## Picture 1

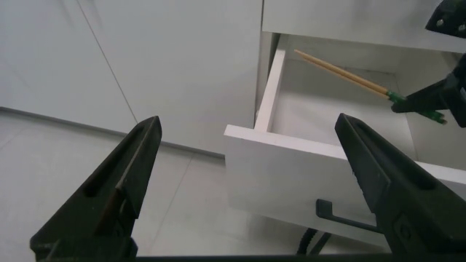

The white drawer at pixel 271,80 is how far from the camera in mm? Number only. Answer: 418
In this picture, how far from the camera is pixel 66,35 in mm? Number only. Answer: 565
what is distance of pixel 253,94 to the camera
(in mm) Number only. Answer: 550
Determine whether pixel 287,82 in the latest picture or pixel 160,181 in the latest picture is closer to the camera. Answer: pixel 287,82 in the latest picture
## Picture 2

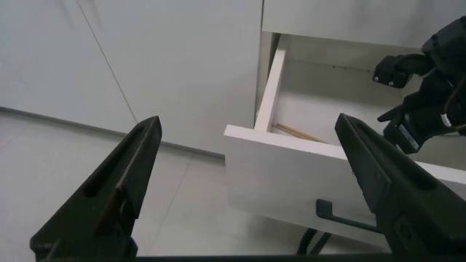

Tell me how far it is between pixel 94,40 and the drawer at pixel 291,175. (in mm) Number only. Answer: 533
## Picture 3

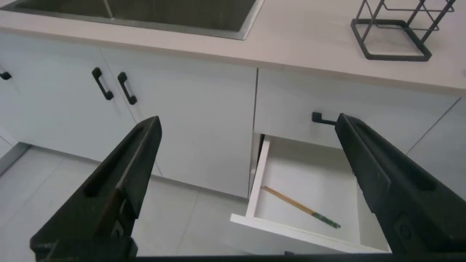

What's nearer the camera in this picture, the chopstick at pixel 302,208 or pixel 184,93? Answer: pixel 184,93
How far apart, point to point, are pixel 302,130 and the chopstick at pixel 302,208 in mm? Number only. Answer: 255
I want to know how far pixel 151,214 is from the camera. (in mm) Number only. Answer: 1041
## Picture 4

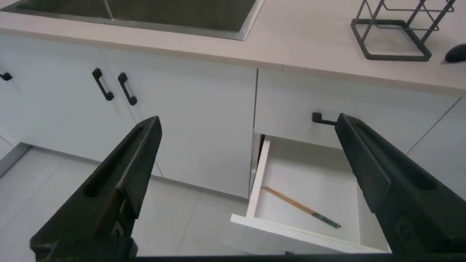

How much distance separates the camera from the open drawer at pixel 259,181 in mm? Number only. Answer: 626
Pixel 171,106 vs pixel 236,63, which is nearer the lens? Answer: pixel 236,63
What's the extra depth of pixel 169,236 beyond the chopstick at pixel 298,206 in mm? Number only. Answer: 280
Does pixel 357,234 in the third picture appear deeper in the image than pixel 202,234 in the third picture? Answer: nope
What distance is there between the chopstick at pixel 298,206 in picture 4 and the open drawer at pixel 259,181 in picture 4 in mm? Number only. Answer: 184
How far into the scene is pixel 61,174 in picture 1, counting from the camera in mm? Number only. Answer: 856
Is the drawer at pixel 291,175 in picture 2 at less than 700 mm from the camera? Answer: yep
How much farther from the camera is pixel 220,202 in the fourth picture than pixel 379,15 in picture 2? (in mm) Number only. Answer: 704
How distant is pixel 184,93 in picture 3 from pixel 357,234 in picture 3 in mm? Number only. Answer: 618
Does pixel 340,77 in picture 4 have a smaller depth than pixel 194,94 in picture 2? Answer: yep
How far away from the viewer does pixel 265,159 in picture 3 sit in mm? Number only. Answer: 669
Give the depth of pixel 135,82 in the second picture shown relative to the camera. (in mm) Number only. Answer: 620
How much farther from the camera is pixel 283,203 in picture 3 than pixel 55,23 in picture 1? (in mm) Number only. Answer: 179
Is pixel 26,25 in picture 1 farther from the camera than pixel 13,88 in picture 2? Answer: nope
